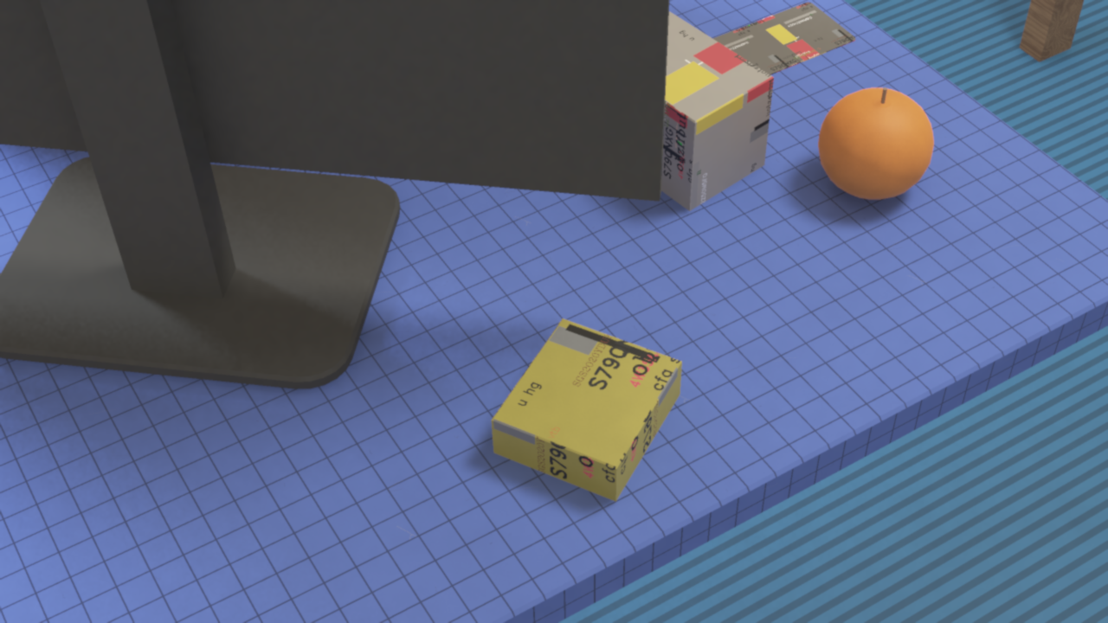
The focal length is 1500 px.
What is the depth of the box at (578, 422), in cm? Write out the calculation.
Real size ≈ 8.5 cm
Edge pixels: (557, 478), (613, 336)
Size in the image = sqrt((613 - 557)^2 + (478 - 336)^2) = 153 px
Distance from the camera = focal length * real size / size in the image = 1500 * 8.5 / 153 = 83.3 cm
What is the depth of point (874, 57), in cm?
102.0
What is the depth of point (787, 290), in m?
0.87
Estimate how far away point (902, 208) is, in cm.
91.4
